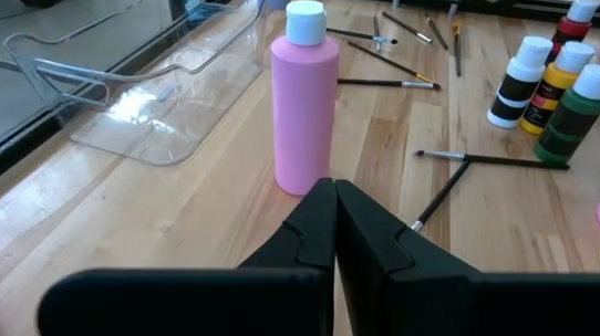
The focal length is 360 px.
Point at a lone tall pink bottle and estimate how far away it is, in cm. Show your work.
Pixel: (304, 101)
Edge pixels: (273, 98), (334, 97)
Apparent size = √((334 - 273)² + (98 - 97)²) = 61 px
Actual size ≈ 4.6 cm
Distance from the camera = focal length × actual size / apparent size = 360 × 4.6 / 61 = 27.1 cm
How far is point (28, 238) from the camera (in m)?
0.28
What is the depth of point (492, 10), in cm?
67.0
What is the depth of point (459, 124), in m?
0.41
